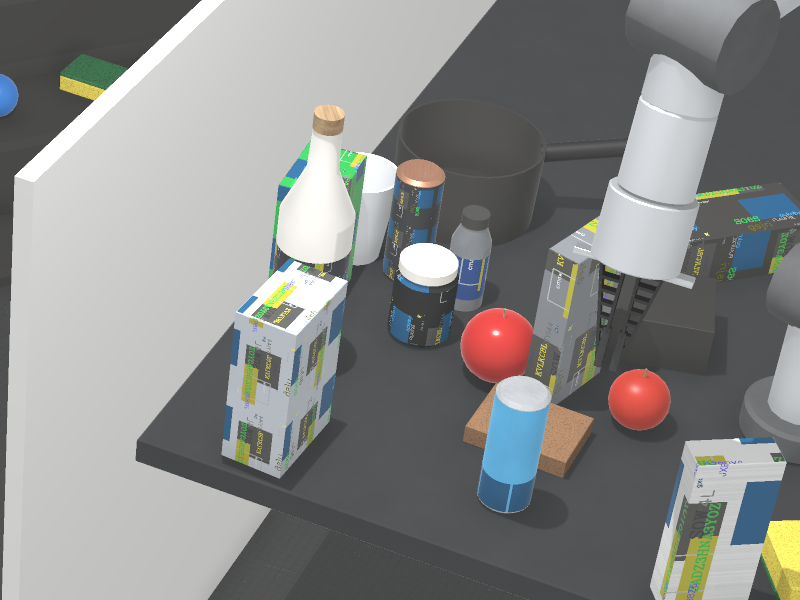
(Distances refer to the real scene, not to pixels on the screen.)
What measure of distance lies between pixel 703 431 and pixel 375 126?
944 millimetres

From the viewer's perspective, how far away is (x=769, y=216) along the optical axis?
262.9 centimetres

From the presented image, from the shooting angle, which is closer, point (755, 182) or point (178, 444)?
point (178, 444)

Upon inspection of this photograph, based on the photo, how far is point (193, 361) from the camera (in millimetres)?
2749

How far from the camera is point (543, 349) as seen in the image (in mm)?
2360

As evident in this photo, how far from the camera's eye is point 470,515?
7.345 feet

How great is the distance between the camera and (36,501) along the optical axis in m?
2.400

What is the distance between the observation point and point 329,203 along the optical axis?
2265 mm

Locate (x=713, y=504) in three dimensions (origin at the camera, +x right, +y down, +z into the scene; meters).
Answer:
(0.282, 0.184, 2.088)

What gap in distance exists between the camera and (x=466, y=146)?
273.0 cm

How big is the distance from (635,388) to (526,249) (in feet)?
1.089

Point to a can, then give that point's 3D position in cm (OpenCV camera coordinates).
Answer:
[513,444], at (10.7, 13.7, 219.3)

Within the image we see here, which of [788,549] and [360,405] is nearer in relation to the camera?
[788,549]

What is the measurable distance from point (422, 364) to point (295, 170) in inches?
9.53

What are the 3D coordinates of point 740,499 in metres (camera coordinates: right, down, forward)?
(0.307, 0.180, 2.091)

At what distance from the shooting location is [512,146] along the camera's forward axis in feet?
8.877

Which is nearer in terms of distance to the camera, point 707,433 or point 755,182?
point 707,433

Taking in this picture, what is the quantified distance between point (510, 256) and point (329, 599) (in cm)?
73.9
